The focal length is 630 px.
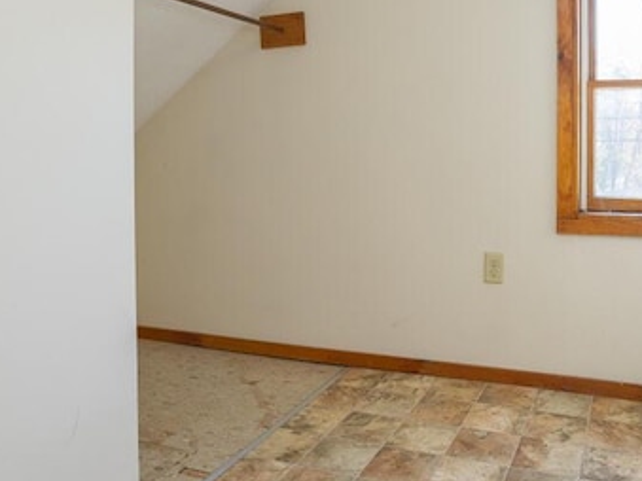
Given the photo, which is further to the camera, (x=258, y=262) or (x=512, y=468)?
(x=258, y=262)

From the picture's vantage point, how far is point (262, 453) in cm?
217

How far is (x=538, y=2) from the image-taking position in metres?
2.34

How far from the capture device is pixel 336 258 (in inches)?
115

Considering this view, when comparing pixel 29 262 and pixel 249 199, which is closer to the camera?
pixel 29 262

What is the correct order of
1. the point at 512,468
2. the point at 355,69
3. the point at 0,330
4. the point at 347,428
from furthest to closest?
1. the point at 355,69
2. the point at 347,428
3. the point at 512,468
4. the point at 0,330

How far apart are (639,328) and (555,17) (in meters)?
1.25

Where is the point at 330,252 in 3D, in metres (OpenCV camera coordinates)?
(0.05, 0.05, 2.92)

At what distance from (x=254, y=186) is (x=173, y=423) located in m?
1.13

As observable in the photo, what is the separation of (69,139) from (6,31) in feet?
0.81

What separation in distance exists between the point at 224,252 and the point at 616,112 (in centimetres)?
192

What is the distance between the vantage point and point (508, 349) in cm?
259

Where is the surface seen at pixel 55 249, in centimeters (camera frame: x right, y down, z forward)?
(-56, 1, 145)

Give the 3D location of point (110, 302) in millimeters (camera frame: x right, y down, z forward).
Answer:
(-488, 142, 1602)

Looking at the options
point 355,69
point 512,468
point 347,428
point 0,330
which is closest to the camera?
point 0,330

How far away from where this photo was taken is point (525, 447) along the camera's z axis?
2.06 metres

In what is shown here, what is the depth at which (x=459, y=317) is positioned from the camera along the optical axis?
105 inches

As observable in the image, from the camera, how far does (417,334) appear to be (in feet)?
9.07

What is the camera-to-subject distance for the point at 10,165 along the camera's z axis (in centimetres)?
134

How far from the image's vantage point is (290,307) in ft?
10.0

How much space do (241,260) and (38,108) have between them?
1.83 m

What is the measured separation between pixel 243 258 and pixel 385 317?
0.78 metres
